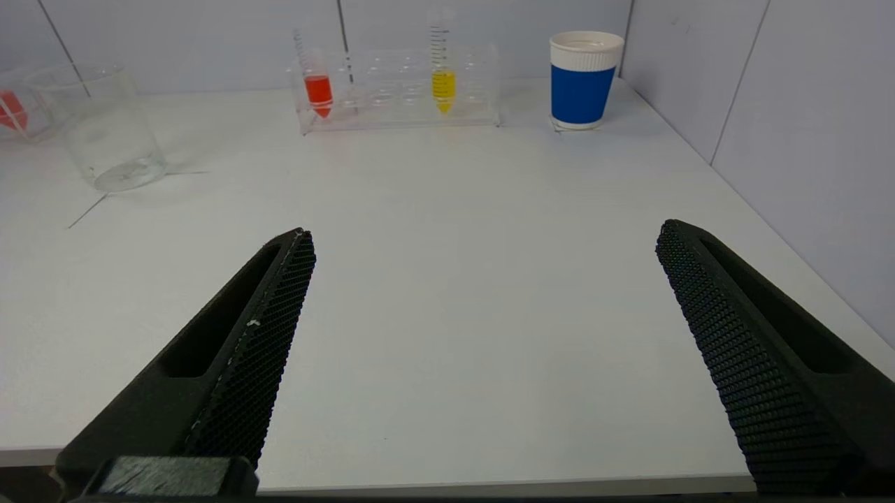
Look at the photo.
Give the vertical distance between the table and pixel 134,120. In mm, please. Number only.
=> 60
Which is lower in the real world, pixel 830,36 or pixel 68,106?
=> pixel 68,106
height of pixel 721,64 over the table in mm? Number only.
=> 84
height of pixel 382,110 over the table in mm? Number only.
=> 16
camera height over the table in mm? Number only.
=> 213
